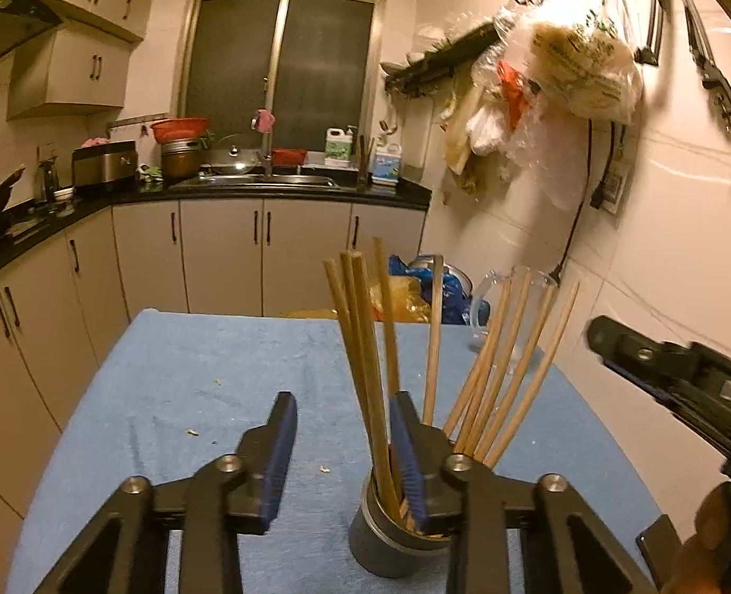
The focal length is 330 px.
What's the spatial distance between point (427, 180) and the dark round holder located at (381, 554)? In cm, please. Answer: 144 centimeters
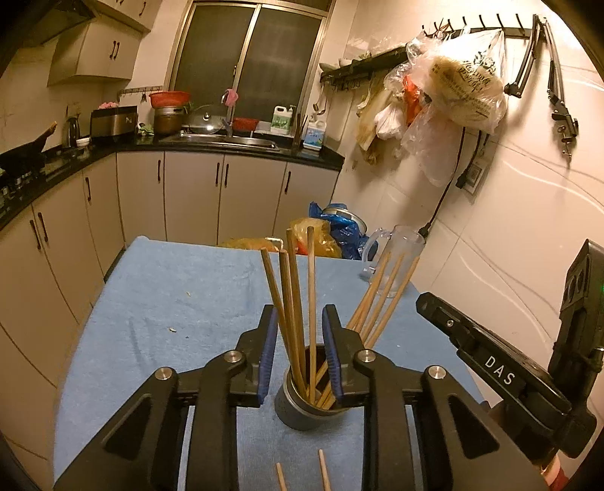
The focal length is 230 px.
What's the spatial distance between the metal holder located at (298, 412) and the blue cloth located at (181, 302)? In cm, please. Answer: 26 centimeters
